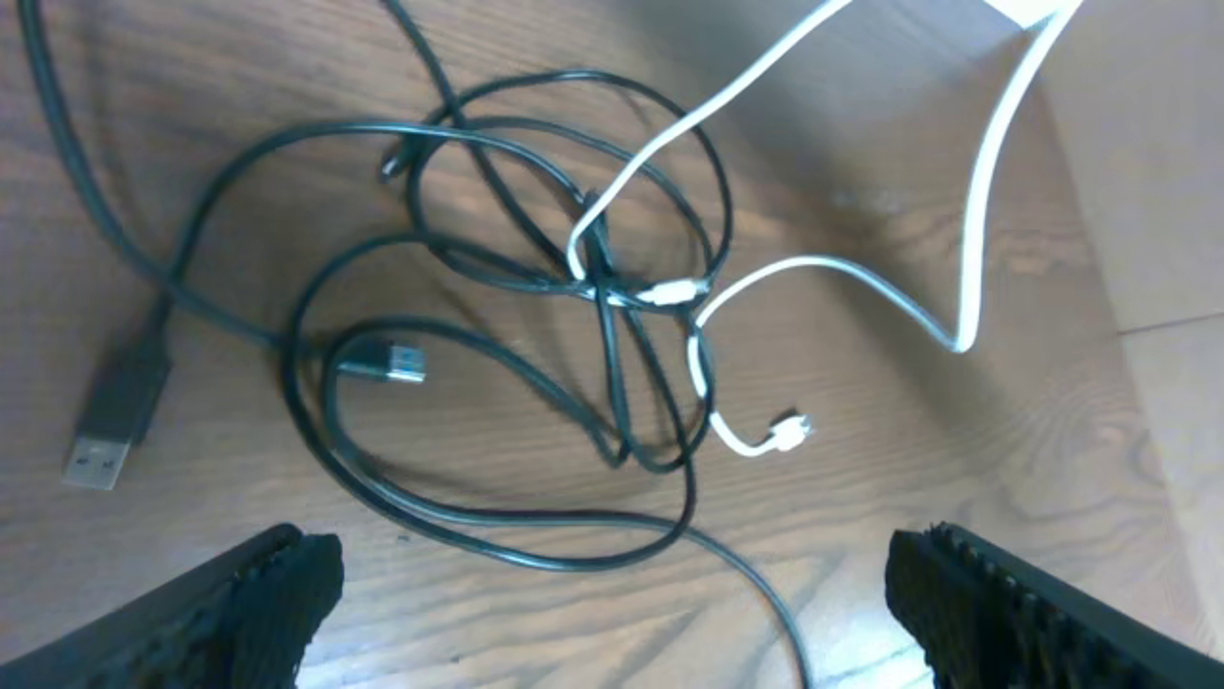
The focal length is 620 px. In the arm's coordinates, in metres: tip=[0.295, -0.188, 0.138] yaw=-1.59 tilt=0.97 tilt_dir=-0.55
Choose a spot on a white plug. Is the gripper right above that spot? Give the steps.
White plug: pixel (792, 429)
Spot straight below the gripper: (353, 560)
Offset right in the image ~ 0.226 m
Offset up in the image ~ 0.071 m
Image right, in the arm's axes = (cos(yaw), sin(yaw)) = (cos(-1.59), sin(-1.59)) = (-0.019, -1.000)
Image up, in the arm's axes = (-sin(yaw), cos(yaw)) = (1.000, -0.019)
Move = offset right * image right + offset up * image up = 0.226 * (-0.019, -1.000) + 0.071 * (1.000, -0.019) = (0.067, -0.227) m
New position = tip + move = (0.295, -0.188) + (0.067, -0.227) = (0.362, -0.415) m
Length of the move = sqrt(0.067**2 + (-0.227)**2) = 0.237 m
Lined up (within 0.02 m)? 0.237 >= 0.02, so no
